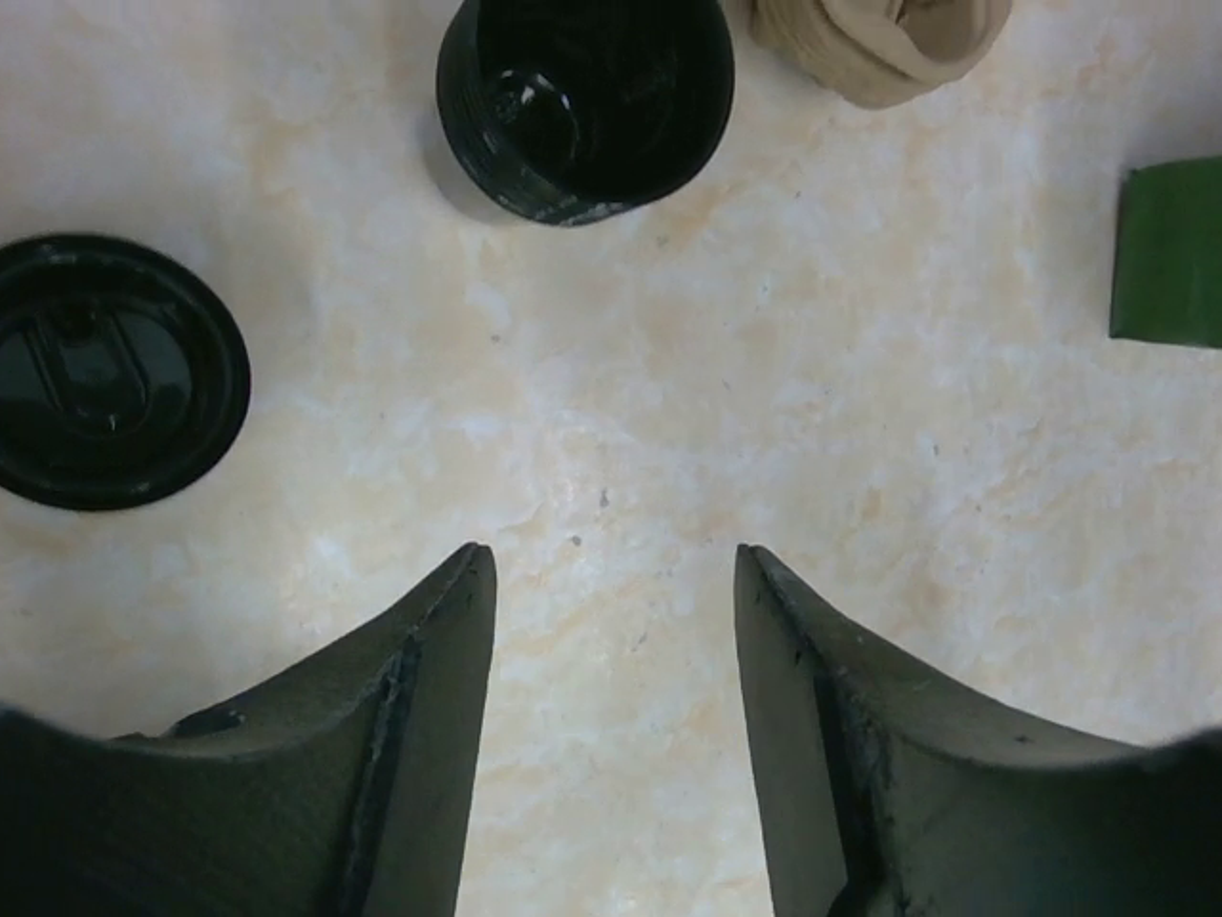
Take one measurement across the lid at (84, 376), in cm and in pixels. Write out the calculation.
Real size ≈ 9.0 cm
Edge pixels: (84, 235), (84, 509)
Apparent size = 509 - 235 = 274 px
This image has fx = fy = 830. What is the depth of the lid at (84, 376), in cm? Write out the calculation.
Distance from the camera = focal length * real size / apparent size = 830 * 9.0 / 274 = 27.3 cm
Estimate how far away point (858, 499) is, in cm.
49.2
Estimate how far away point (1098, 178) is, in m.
0.541
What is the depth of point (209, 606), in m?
0.356
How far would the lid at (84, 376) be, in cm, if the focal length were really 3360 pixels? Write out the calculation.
Distance from the camera = focal length * real size / apparent size = 3360 * 9.0 / 274 = 110.4 cm
